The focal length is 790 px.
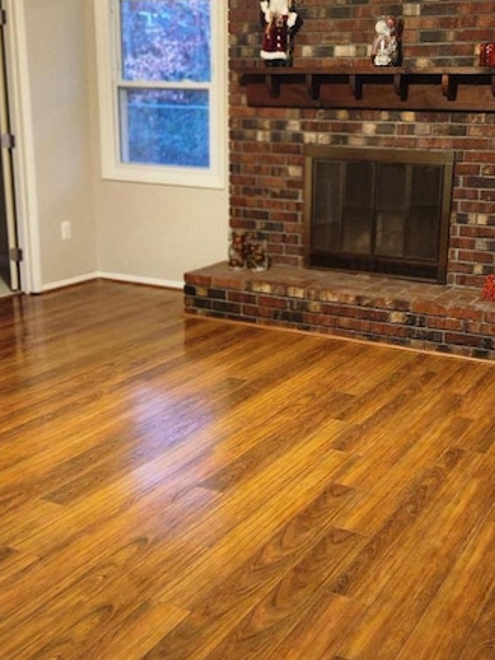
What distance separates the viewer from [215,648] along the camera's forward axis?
1.96 meters

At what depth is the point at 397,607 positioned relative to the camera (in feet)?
6.95

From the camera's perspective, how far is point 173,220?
224 inches

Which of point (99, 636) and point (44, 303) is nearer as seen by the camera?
point (99, 636)

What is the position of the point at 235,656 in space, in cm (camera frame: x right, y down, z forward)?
(-3, 79, 193)

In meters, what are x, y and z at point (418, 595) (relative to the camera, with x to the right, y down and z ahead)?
(0.47, 0.73, 2.17)

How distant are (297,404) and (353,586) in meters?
1.37

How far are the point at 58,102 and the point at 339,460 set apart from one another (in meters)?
3.67

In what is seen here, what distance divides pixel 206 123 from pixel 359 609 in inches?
159

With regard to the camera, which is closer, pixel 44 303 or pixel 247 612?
pixel 247 612

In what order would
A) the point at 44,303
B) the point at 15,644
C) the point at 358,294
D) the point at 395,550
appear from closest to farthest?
the point at 15,644
the point at 395,550
the point at 358,294
the point at 44,303

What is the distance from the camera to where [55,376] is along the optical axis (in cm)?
391

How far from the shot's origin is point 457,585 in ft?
7.26

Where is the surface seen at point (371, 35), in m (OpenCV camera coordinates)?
(0.74, -1.75, 4.67)

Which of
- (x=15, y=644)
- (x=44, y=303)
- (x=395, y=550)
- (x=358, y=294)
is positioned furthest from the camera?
(x=44, y=303)

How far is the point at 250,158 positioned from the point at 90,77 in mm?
1408

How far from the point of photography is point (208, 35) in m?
5.31

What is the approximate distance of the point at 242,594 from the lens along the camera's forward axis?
7.13 feet

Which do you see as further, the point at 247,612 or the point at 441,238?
the point at 441,238

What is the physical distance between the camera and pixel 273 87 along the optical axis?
4.99 meters

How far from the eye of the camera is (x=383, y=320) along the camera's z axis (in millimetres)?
4448

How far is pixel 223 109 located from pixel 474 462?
3.25m

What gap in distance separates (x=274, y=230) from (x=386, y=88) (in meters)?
1.18
